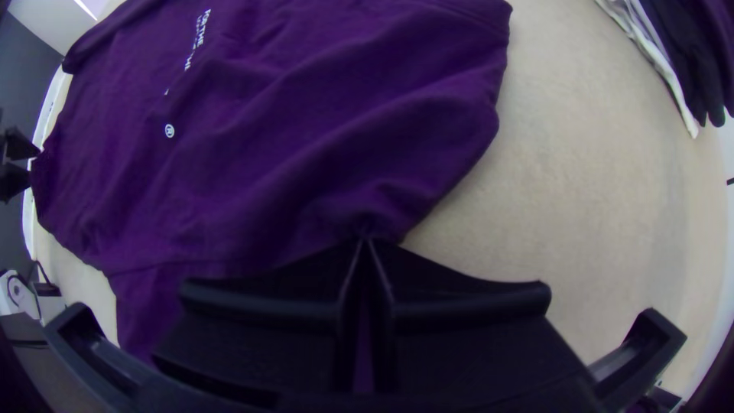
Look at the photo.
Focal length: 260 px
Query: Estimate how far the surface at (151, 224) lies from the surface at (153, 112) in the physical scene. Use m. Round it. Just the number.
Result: 0.07
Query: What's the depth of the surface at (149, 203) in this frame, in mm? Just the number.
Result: 113
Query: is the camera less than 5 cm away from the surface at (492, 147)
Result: No.
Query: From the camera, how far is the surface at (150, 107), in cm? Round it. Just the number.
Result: 13
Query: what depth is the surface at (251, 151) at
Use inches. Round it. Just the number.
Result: 4
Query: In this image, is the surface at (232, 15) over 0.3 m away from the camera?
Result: No.
